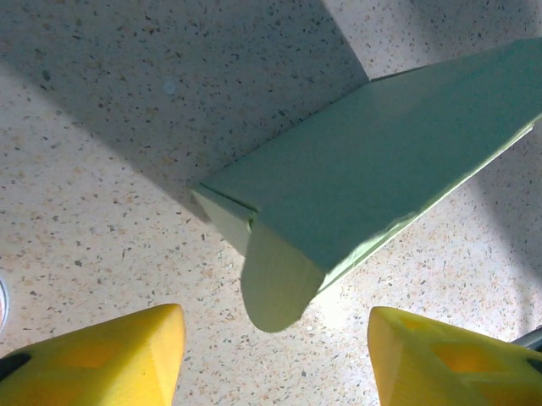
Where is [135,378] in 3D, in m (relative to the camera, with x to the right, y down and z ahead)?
(-0.027, 0.035, 0.064)

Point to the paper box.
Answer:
(381,161)

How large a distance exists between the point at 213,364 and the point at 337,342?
0.315 ft

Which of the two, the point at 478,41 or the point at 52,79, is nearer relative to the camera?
the point at 52,79

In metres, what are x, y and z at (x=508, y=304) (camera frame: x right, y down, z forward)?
(0.230, 0.099, 0.316)

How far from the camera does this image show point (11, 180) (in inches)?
6.93

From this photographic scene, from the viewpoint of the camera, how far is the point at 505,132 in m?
0.114

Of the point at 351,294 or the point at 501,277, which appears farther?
the point at 501,277

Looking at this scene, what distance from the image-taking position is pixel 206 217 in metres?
0.212

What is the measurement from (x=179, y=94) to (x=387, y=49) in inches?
6.17

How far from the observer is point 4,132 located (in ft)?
0.567

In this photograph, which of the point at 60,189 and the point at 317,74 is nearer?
the point at 60,189

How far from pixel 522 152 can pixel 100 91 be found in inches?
13.76

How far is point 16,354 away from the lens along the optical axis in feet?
0.210

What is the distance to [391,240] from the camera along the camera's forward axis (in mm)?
262

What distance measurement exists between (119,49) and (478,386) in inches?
8.45

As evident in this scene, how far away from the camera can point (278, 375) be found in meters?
0.241

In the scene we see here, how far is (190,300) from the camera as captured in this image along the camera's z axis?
215 mm
